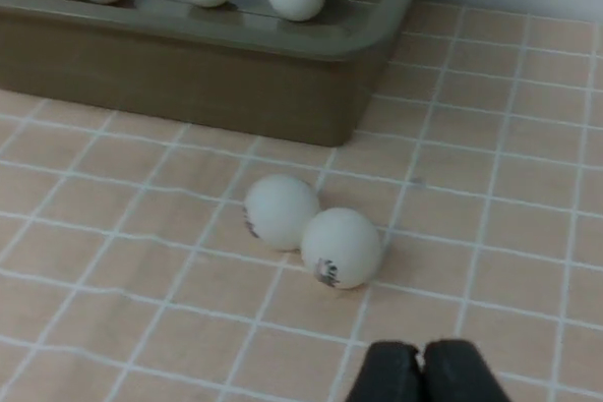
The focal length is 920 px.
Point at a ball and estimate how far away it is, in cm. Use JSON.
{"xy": [342, 248], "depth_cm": 44.6}
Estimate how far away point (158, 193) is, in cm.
52.6
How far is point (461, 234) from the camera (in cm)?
49.8
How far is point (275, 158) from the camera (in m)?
0.55
